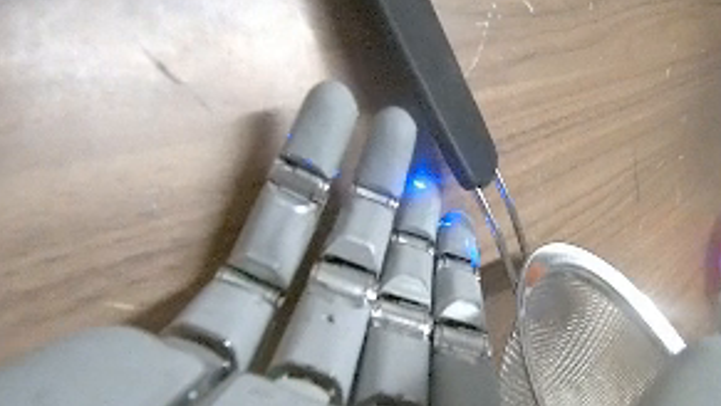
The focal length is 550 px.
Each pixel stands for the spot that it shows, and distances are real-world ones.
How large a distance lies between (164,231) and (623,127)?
0.24 m

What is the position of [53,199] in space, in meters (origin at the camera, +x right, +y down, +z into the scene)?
(-0.065, 0.001, 0.138)

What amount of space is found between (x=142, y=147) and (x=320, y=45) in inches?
2.34

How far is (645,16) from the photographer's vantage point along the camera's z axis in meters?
0.30

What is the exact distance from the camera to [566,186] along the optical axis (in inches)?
10.08

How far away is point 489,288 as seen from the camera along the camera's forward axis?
19.8 cm

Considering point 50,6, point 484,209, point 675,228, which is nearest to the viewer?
point 50,6

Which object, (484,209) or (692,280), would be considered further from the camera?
(692,280)

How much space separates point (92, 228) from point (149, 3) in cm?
5.2

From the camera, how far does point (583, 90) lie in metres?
0.27

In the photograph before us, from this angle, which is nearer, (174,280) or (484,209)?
(174,280)

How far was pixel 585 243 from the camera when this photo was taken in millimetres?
266

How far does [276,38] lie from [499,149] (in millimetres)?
100

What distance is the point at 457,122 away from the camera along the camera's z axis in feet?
0.53

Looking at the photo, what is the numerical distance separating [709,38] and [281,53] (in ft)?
1.10

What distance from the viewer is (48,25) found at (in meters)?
0.14

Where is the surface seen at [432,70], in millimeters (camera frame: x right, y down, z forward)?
(22, -34, 163)

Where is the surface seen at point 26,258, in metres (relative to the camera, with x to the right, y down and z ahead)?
(-0.069, 0.012, 0.135)

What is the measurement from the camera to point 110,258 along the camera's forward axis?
0.14 meters

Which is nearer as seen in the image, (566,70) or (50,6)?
(50,6)

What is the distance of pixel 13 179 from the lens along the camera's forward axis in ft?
0.44

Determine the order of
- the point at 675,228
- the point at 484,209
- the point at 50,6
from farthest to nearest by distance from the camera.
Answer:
the point at 675,228 → the point at 484,209 → the point at 50,6
